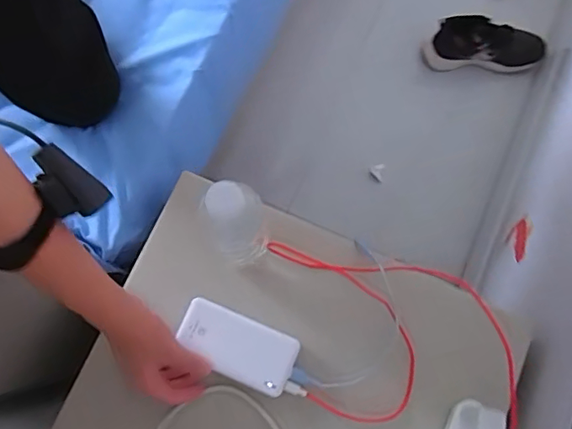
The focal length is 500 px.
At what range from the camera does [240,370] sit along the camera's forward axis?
0.569 m

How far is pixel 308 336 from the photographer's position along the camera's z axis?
602mm

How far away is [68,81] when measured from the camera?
0.597 m

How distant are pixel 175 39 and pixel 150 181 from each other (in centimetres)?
22.1

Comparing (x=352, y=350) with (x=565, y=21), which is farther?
(x=565, y=21)

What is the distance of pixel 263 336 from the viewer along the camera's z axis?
58.5cm

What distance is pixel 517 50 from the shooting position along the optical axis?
1213 millimetres

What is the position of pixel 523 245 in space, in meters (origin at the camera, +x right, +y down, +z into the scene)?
(0.391, 0.051, 0.826)

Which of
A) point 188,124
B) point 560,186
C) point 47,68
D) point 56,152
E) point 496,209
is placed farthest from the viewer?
point 496,209

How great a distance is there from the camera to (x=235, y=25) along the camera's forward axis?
0.749 meters

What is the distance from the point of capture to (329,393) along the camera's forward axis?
57.8cm

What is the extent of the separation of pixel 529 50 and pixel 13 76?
43.53 inches

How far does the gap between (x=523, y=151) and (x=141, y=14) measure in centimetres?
79.1

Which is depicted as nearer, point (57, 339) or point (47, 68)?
point (47, 68)

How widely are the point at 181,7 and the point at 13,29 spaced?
0.879ft

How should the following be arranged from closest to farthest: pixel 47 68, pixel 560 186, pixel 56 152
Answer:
pixel 56 152 < pixel 47 68 < pixel 560 186

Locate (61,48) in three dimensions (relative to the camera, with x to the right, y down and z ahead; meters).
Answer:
(-0.262, -0.194, 0.587)

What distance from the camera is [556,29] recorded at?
115.9 cm

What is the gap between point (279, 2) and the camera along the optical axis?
34.96 inches

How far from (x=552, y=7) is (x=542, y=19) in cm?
3.6

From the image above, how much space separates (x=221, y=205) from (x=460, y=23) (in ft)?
3.026

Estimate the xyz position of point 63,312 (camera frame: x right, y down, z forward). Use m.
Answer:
(-0.334, 0.147, 0.753)

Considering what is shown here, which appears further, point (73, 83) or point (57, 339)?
point (57, 339)
